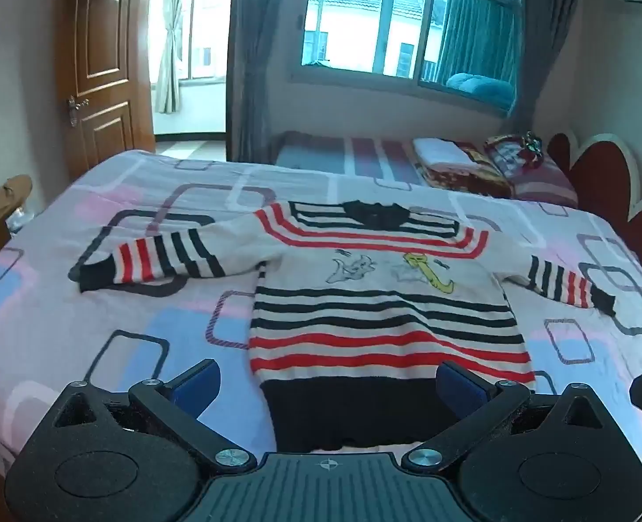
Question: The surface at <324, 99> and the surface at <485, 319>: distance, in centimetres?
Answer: 201.2 cm

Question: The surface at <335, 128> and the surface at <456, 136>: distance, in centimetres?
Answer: 88.5 cm

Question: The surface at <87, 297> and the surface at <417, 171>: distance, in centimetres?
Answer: 159.7 cm

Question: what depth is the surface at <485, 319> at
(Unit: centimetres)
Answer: 45.7 cm

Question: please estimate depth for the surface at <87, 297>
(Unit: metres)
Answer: 0.500 m

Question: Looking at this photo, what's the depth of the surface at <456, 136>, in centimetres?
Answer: 216.0 cm

